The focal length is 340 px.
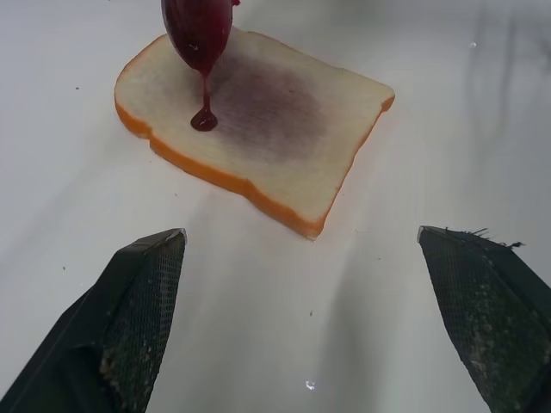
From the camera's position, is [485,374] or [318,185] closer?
[485,374]

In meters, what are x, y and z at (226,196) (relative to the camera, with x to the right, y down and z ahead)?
(-0.023, -0.006, 0.162)

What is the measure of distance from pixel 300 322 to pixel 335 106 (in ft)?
0.37

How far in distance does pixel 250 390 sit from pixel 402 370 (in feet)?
0.19

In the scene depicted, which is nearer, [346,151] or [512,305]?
[512,305]

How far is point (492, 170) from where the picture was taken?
0.18 meters

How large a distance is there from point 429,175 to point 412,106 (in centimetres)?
5.1

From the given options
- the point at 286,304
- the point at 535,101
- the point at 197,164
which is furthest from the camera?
the point at 535,101

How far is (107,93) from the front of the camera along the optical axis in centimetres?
18.9

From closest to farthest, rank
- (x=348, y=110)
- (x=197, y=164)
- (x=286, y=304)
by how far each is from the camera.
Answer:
(x=286, y=304)
(x=197, y=164)
(x=348, y=110)

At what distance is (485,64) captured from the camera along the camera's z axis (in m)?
0.23

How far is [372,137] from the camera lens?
18.9 centimetres

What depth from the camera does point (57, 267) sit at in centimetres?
13.9

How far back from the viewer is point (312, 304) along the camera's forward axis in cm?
14.1

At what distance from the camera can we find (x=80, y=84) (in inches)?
7.48

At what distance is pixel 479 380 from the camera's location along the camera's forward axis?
0.07 meters

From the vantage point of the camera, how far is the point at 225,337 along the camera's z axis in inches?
5.17

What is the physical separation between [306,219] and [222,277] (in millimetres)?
43

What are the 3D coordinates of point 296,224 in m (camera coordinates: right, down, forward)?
(0.009, 0.007, 0.151)

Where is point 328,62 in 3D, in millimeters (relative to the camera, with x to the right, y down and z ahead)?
(34, -94, 218)

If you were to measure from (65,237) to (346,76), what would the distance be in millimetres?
168

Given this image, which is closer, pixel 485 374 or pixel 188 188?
pixel 485 374

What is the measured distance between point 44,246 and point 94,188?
3.3cm
